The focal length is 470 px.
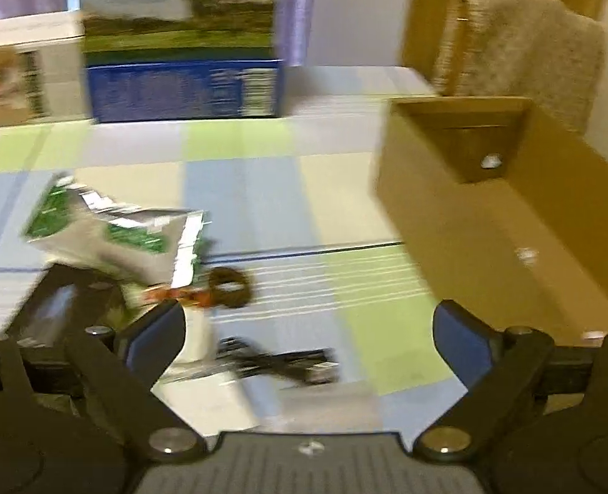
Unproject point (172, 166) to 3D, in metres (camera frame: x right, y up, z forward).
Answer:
(-0.164, 0.098, 0.561)

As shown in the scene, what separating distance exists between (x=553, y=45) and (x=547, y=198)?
49.7 cm

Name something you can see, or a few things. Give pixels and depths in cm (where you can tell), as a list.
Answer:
- black flat box [58,307]: 34.3 cm
- brown ring [230,282]
- black cable [286,360]

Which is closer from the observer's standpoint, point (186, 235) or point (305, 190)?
point (186, 235)

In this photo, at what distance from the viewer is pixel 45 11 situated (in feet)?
4.226

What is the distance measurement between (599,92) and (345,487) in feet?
3.756

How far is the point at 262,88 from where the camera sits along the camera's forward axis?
2.042 feet

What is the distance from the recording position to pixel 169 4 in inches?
20.27

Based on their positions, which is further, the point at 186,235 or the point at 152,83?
the point at 152,83

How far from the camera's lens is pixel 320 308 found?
0.430 metres

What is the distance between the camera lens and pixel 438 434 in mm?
64

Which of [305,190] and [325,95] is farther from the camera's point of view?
[325,95]

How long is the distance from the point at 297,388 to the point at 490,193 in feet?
1.225

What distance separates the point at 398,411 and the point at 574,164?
1.144 ft

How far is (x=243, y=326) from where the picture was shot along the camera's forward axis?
0.408 metres

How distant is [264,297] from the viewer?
43.4 centimetres

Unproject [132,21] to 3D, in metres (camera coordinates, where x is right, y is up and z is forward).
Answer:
(-0.223, 0.284, 0.520)

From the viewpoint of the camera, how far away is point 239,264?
1.506 ft
